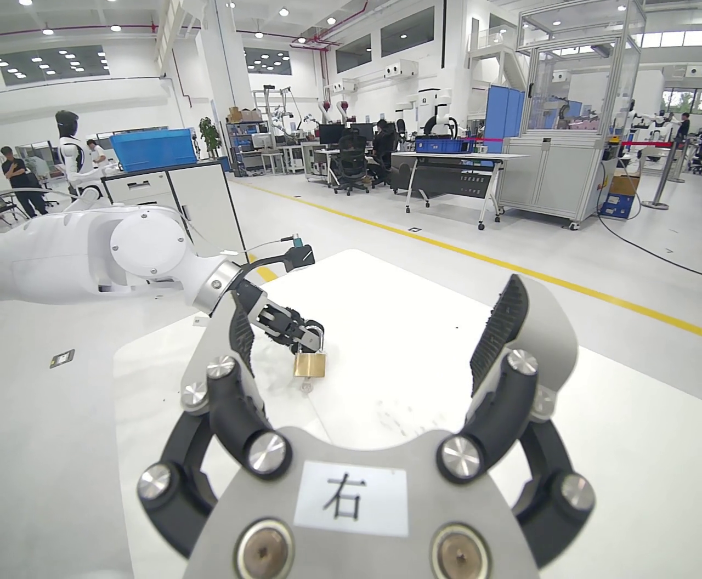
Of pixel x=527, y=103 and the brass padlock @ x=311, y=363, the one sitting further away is pixel x=527, y=103.
